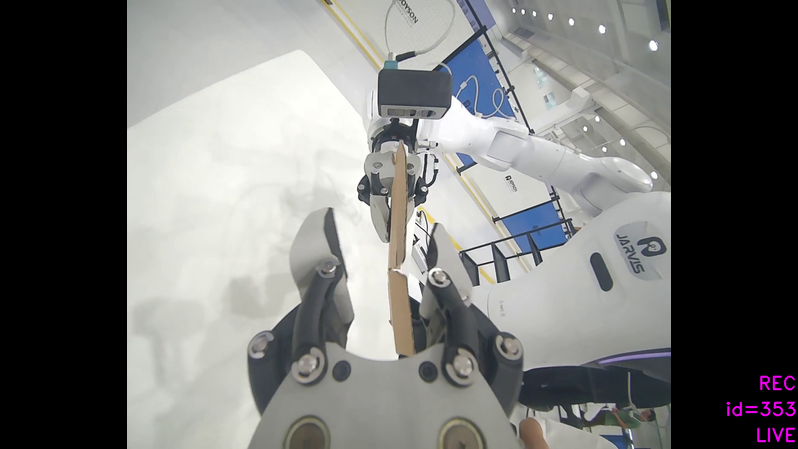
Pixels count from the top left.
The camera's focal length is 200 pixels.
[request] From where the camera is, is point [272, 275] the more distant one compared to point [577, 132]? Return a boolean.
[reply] false
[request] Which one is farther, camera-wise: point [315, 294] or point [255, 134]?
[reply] Point [255, 134], it's more distant.
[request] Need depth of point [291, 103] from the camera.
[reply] I'd estimate 46 centimeters.
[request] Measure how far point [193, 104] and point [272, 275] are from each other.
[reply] ~30 centimeters
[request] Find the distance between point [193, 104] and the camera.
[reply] It's about 30 centimeters away.
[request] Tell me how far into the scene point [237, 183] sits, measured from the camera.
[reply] I'd estimate 32 centimeters.
